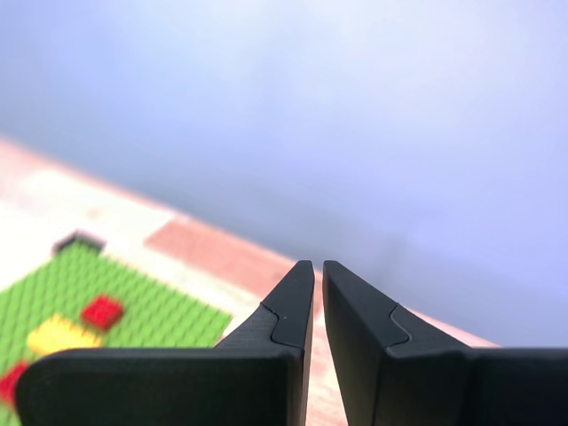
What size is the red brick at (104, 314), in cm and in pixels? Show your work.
Real size ≈ 3.8 cm
Edge pixels: (91, 301), (114, 324)
Size in pixels = √((114 − 91)² + (324 − 301)²) = 33 px
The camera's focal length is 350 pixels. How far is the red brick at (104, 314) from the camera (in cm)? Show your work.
Depth = focal length × real size ÷ size in pixels = 350 × 3.8 ÷ 33 = 40.3 cm
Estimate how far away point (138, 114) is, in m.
1.187
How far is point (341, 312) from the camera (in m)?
0.082
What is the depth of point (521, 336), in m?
1.049
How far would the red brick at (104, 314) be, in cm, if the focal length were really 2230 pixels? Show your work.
Depth = focal length × real size ÷ size in pixels = 2230 × 3.8 ÷ 33 = 256.8 cm
